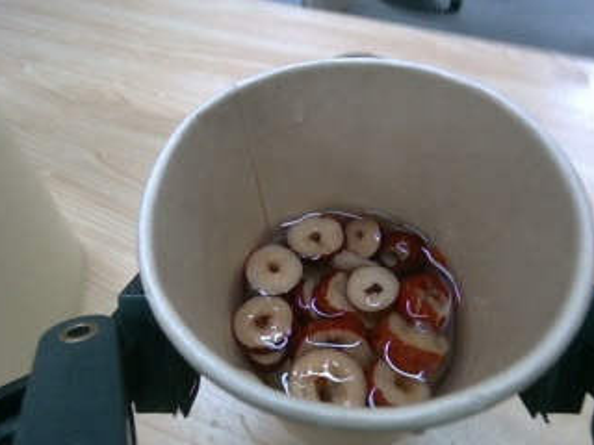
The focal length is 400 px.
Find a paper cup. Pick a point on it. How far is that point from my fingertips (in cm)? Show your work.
Where the fingertips would meet: at (341, 245), depth ≈ 11.2 cm
Paper cup: at (366, 147), depth ≈ 12.0 cm
Forward = object depth - fingertip depth = 12.0 - 11.2 = 0.8 cm
Right of the fingertips ≈ 0.8 cm
Down from the fingertips ≈ -2.9 cm
Distance = sqrt(forward^2 + right^2 + down^2) = sqrt(0.8^2 + 0.8^2 + (-2.9)^2) = 3.1 cm
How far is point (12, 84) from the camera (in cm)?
29.1
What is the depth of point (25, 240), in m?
0.143
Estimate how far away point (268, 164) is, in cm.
11.7
